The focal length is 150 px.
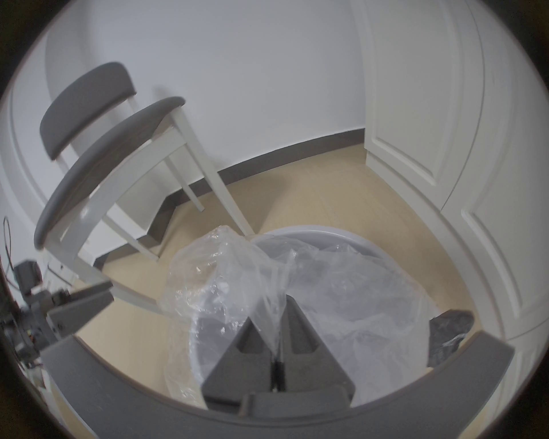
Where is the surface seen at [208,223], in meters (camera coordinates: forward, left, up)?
(0.623, 0.290, -0.017)

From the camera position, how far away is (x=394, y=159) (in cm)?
37.9

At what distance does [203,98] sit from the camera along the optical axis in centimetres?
46.8

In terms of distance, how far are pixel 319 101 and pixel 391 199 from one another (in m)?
0.520

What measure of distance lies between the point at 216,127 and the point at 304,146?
0.432m

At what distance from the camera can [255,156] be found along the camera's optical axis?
27.83 inches

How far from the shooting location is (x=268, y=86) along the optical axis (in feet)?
1.573

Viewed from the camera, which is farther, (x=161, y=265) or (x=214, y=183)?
(x=161, y=265)

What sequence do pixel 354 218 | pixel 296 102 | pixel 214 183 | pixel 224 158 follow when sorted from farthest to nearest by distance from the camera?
pixel 224 158 > pixel 296 102 > pixel 354 218 > pixel 214 183

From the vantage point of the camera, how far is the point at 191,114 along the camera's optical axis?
505 mm

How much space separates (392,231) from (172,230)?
3.042 feet

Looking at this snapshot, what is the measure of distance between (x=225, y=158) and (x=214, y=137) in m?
0.120

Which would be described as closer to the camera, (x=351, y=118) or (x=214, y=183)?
(x=214, y=183)

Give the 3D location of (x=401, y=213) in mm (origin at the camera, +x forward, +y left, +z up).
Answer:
(387, -412, 20)

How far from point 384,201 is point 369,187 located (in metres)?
0.087

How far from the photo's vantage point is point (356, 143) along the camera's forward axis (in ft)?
2.301

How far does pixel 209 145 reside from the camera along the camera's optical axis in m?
0.628

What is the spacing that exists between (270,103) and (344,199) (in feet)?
1.645

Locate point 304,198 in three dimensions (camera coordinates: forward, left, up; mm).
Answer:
(556, -115, 81)

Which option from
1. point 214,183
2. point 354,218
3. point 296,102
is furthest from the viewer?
point 296,102

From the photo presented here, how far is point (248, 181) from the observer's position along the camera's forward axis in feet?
2.466

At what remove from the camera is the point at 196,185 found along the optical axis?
0.758 meters
